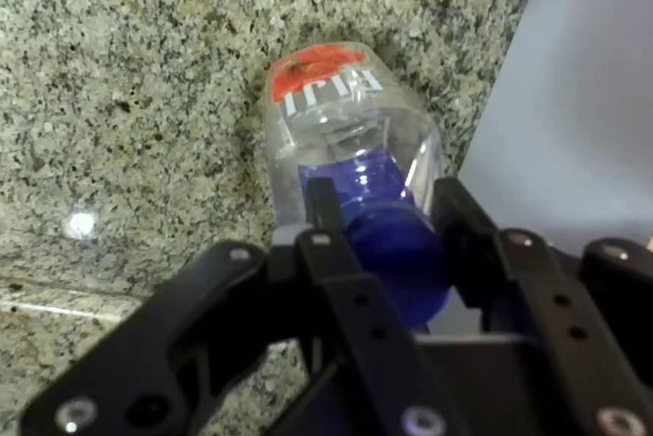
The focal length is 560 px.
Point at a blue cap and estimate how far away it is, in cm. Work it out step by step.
Position in the image: (392, 238)
Endpoints: (370, 206), (438, 311)
Size in pixels = √((438 - 370)² + (311 - 206)²) = 125 px
True size ≈ 3.4 cm
Distance from the camera = focal length · true size / size in pixels = 560 · 3.4 / 125 = 15.2 cm
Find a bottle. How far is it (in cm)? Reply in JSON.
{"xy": [351, 130], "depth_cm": 20.2}
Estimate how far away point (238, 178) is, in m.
0.550
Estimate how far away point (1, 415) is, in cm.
52.1
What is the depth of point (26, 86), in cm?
50.4
